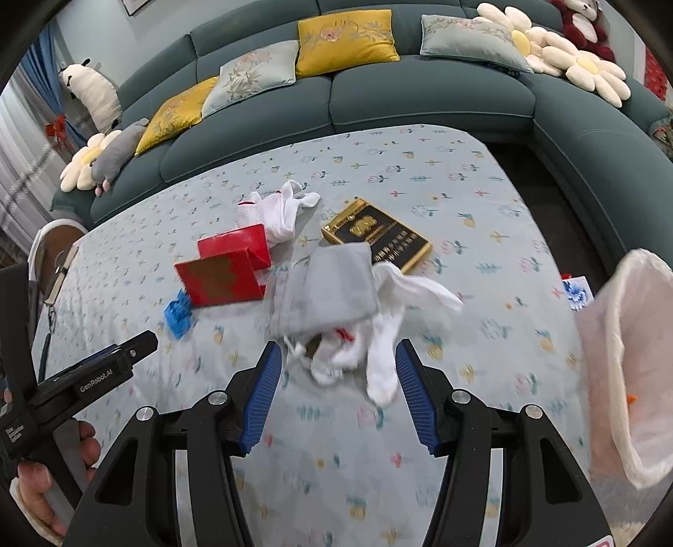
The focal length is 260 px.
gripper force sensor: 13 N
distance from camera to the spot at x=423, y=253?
21.3 centimetres

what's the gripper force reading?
13 N

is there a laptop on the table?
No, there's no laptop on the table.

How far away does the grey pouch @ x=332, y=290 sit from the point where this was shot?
18.8 centimetres

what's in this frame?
A gripper over a table with a patterned cloth holding a few boxes, white fabric items and a grey folded item, with a curved sofa and cushions behind it.

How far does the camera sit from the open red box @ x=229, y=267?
22.0 centimetres

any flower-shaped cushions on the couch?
Yes, there are white flower-shaped ones with yellow centres.

